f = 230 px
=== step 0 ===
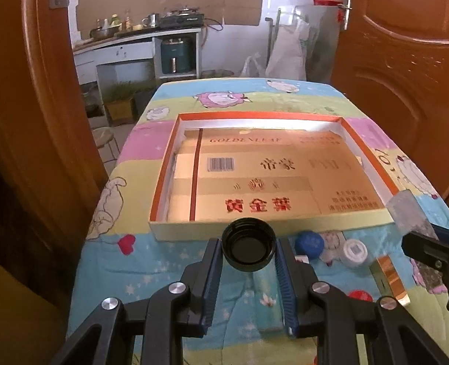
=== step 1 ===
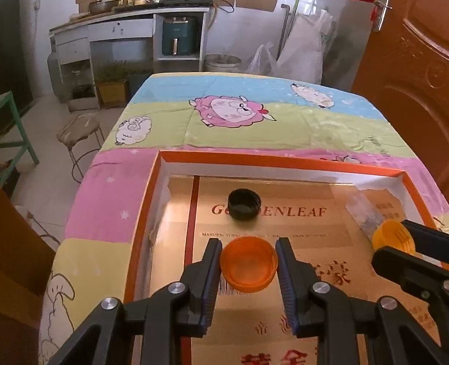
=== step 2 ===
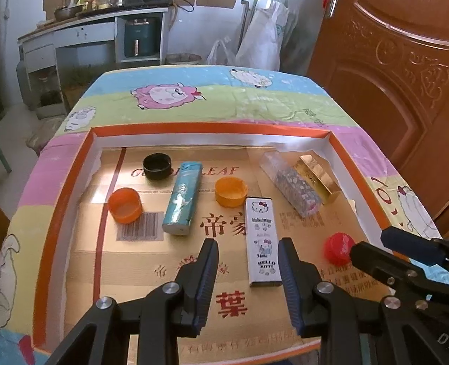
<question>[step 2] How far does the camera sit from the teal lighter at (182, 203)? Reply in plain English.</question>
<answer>Roughly 184 mm from the viewpoint.</answer>
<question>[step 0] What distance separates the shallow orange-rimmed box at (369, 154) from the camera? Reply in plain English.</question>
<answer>It's roughly 294 mm from the lens.</answer>
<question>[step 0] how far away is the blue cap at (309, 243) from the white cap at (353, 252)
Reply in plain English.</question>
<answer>Straight line: 49 mm.</answer>
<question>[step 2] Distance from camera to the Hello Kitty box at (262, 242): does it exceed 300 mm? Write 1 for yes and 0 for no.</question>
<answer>0</answer>
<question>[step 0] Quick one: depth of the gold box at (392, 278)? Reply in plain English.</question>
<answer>Its depth is about 162 mm.</answer>
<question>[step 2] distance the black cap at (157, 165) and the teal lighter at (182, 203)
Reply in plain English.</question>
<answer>Estimated: 66 mm.</answer>
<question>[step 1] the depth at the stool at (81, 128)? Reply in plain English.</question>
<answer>Roughly 935 mm.</answer>
